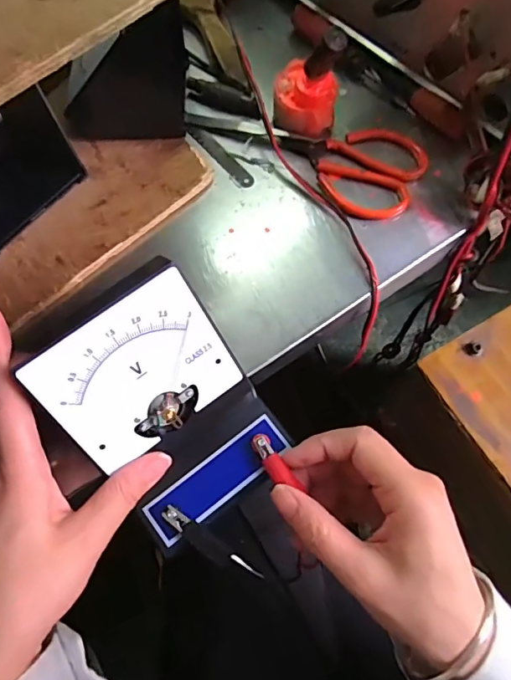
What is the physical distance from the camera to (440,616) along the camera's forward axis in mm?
228

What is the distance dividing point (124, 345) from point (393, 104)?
0.990 feet

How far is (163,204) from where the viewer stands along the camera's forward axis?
14.04 inches

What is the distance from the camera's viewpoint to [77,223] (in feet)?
1.156

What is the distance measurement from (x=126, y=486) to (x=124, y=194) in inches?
8.55

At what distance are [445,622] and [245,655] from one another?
0.788 ft

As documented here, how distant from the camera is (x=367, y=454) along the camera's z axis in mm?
252

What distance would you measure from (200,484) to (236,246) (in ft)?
0.553

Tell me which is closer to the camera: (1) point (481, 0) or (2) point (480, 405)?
(1) point (481, 0)

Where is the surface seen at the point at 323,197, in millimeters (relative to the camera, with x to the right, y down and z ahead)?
(50, -106, 361)

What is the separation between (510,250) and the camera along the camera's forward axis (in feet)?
3.689

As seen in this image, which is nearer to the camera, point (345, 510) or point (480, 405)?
point (345, 510)

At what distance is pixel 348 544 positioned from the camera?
0.795ft

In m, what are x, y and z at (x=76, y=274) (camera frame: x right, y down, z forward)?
(-0.126, -0.046, 0.338)

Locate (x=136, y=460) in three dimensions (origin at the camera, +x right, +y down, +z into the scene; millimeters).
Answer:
(-65, 65, 261)

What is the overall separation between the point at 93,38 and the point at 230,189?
15.6cm

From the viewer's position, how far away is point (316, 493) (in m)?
0.282

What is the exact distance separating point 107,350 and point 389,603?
18.3 cm

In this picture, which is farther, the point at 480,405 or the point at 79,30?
the point at 480,405

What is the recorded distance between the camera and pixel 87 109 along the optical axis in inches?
14.48

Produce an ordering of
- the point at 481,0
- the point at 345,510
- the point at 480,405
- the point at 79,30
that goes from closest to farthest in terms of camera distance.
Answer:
the point at 79,30
the point at 345,510
the point at 481,0
the point at 480,405

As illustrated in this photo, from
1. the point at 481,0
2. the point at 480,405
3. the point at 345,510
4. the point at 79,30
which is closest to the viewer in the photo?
the point at 79,30

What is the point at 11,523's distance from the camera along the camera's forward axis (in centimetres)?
22.0
